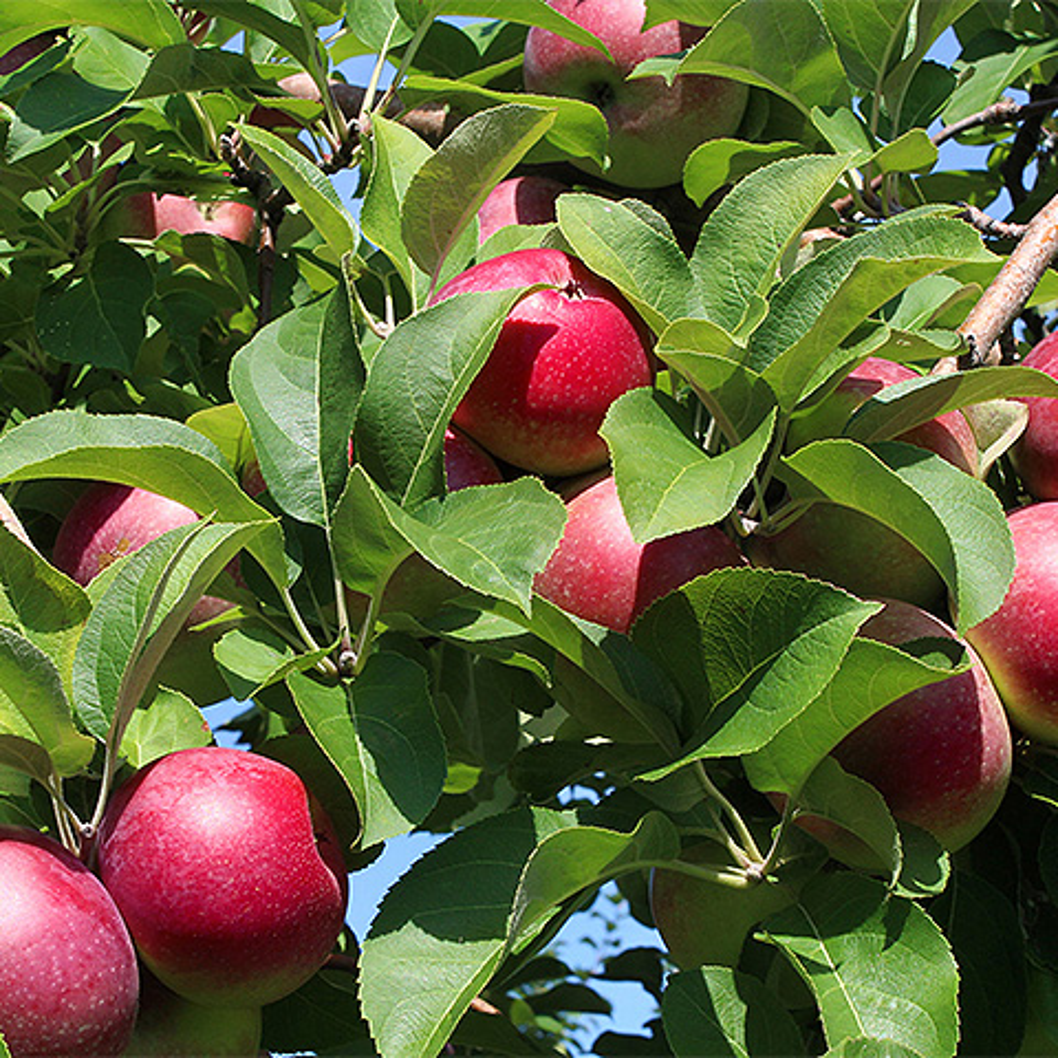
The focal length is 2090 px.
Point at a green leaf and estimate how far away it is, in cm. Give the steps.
Location: (748, 653)
Edges: (649, 776), (871, 602)
Apparent size = sqrt((871 - 649)^2 + (776 - 602)^2) = 282 px
Actual size: about 8.0 cm
Depth = focal length * actual size / apparent size = 2090 * 8.0 / 282 = 59.3 cm
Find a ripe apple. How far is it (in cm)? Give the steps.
Location: (223, 876)
Edges: (155, 761), (292, 990)
Apparent size = sqrt((292 - 155)^2 + (990 - 761)^2) = 267 px
Actual size: about 7.4 cm
Depth = focal length * actual size / apparent size = 2090 * 7.4 / 267 = 57.9 cm
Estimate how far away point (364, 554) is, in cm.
59.9
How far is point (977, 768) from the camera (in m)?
0.64
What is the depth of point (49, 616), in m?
0.61
